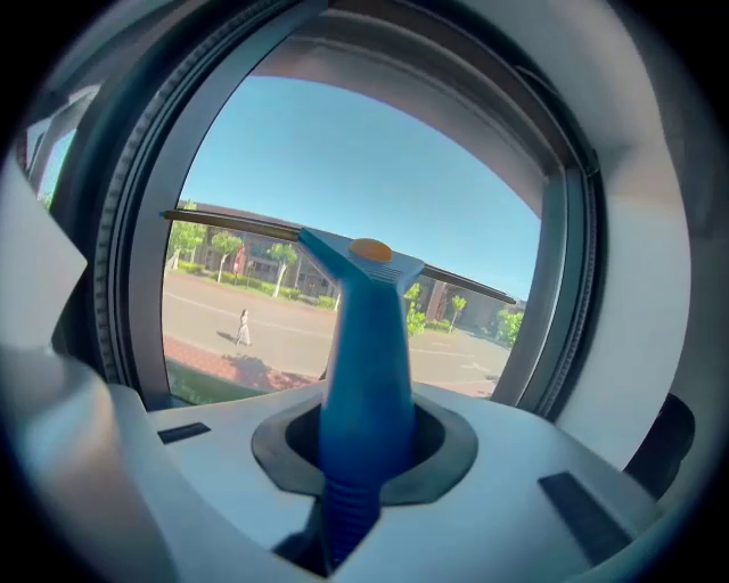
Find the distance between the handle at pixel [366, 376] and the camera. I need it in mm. About 66 mm.
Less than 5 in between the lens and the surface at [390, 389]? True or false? true
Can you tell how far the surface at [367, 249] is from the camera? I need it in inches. 4.1 in or so.
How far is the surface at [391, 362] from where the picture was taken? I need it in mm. The depth is 71 mm.
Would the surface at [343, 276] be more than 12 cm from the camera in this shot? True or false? false
